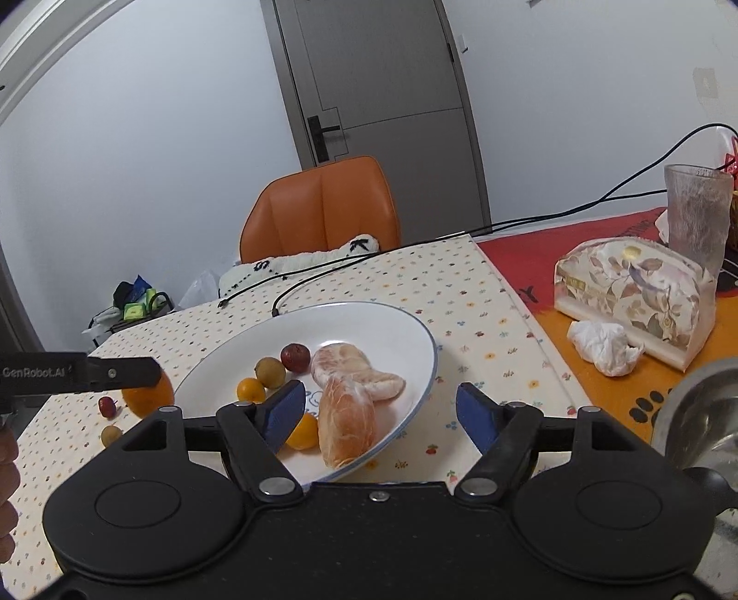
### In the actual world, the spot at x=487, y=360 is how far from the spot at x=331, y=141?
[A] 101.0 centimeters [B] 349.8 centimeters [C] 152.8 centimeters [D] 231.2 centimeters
[C]

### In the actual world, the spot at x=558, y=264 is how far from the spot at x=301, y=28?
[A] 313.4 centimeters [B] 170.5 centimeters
[B]

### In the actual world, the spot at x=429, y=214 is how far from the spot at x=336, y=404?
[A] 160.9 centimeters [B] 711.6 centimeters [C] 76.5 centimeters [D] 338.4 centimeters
[A]

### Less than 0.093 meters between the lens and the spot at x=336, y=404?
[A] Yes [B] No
[B]

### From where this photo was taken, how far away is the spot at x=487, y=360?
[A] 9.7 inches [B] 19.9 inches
[A]

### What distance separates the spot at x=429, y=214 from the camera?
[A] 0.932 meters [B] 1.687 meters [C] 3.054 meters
[B]

